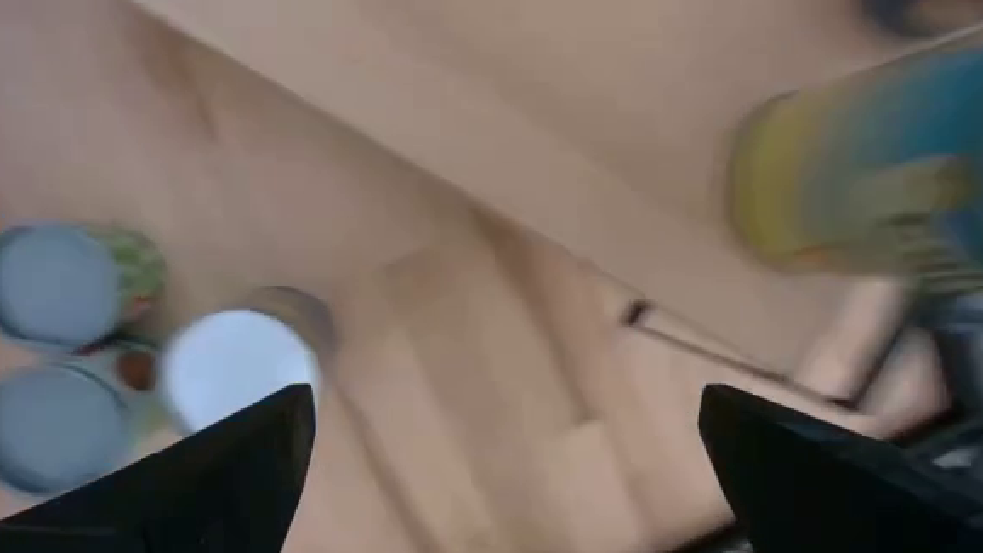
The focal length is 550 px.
If this image were split down the middle into two tiles, which tile would hold the grey-blue lid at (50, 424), right or left?
A. right
B. left
B. left
If this photo were flipped left-to-right, on which side would the grey-blue lid appear, left or right?
A. right
B. left
A. right
